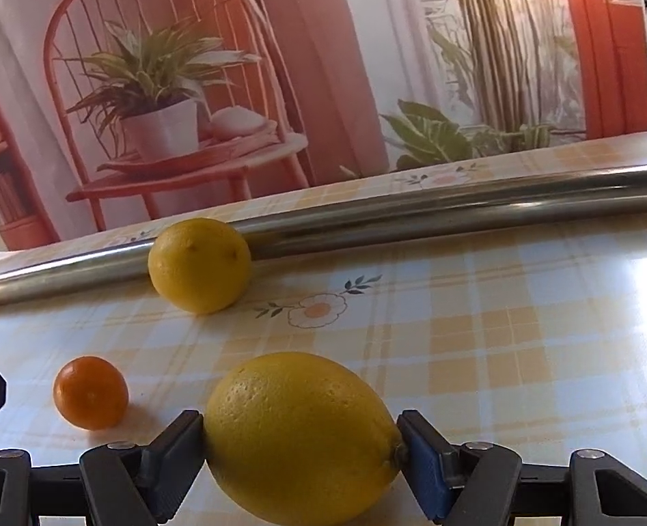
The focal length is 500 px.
i need the depth for the spot at pixel x=613, y=31
Answer in centimetres.
Answer: Approximately 52.6 centimeters.
Tell me whether the checked tabletop seen at x=598, y=358 is closer to the camera than the metal pole seen at x=462, y=215.
Answer: Yes.
Can you tell if the spot at pixel x=93, y=502 is closer to the camera than the lemon seen at x=303, y=438?
Answer: Yes.
What is the Euclidean distance between the metal pole seen at x=462, y=215 and the spot at pixel x=529, y=154? Answer in centimetres.
Answer: That's roughly 15.1 centimeters.
Which is farther from the spot the photo was taken from, the spot at pixel x=529, y=154 or the spot at pixel x=236, y=25?
Answer: The spot at pixel x=236, y=25 is deeper.
In terms of distance from the camera, does the spot at pixel x=496, y=160 exceed the spot at pixel x=139, y=380?
Answer: Yes.
what depth is the spot at pixel x=249, y=470 at
Answer in centimetres.
Answer: Around 11.6 centimeters.
